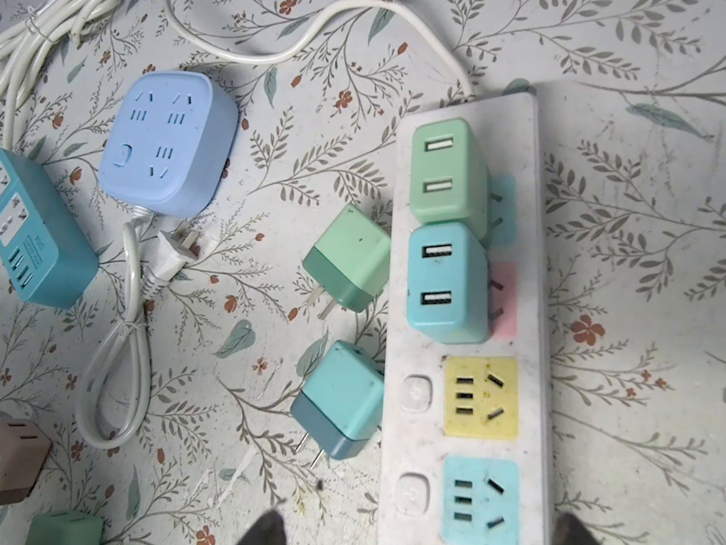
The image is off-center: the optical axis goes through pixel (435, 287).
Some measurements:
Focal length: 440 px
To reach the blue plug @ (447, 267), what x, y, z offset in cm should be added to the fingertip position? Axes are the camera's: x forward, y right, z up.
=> (7.7, 1.2, 5.7)
